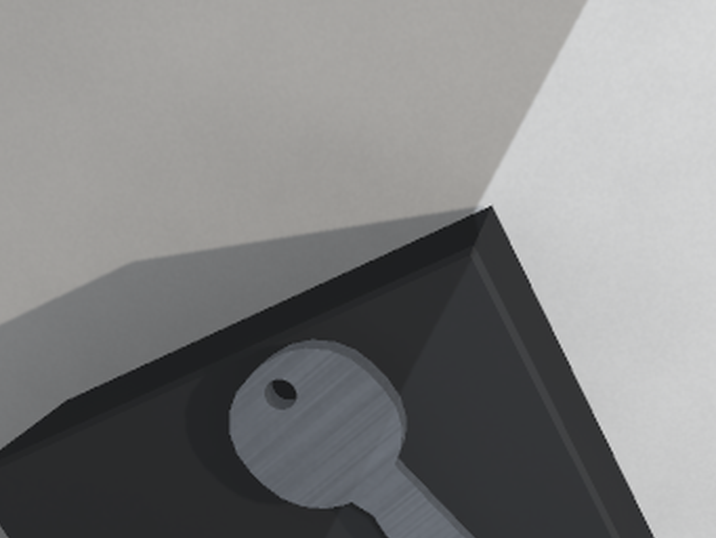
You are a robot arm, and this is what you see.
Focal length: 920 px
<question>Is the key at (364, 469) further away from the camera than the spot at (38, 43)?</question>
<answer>no</answer>
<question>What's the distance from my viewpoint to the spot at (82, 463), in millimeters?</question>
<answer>128 millimeters</answer>
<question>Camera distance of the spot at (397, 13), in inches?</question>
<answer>5.1 inches</answer>
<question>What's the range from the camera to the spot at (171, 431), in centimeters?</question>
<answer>12.4 centimeters</answer>
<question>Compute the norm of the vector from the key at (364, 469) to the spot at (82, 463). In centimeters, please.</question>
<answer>3.7 centimeters</answer>
